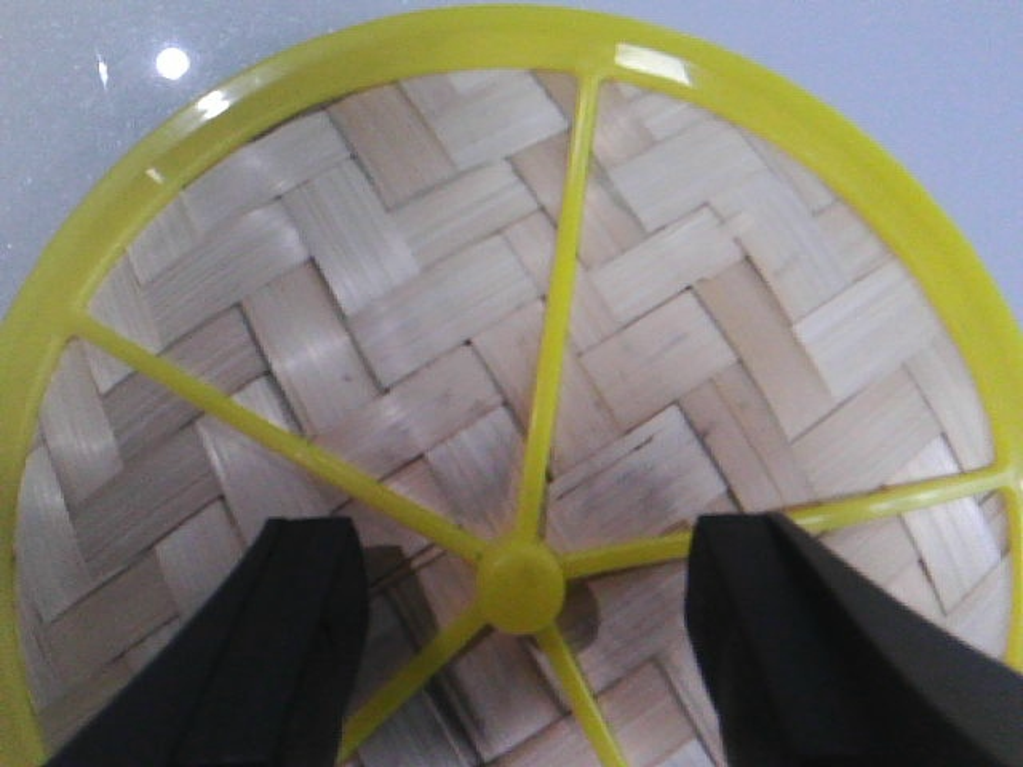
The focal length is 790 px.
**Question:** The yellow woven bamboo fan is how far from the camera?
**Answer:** 142 mm.

